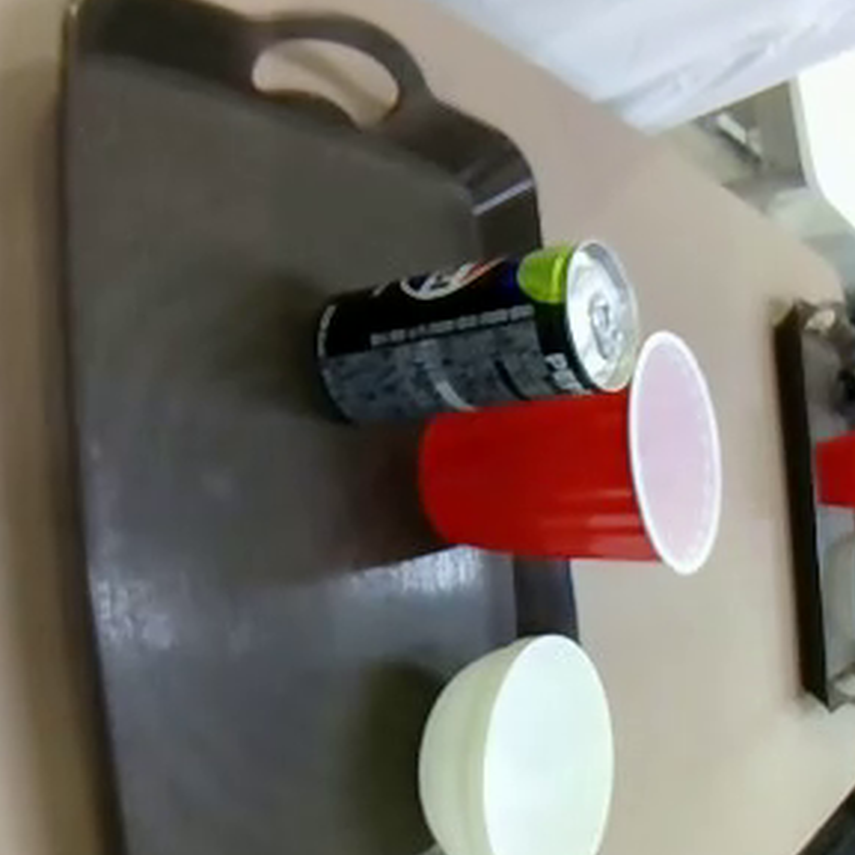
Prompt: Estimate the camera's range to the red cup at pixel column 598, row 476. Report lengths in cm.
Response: about 40.2 centimeters

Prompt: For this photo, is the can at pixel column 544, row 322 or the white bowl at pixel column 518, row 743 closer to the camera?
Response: the can

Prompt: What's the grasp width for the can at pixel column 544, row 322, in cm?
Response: about 5.0 centimeters

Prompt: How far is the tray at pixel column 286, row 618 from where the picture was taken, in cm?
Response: about 40.1 centimeters

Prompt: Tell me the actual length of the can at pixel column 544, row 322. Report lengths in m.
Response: about 0.120 meters

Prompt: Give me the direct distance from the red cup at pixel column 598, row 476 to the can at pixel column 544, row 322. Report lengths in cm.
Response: about 7.3 centimeters

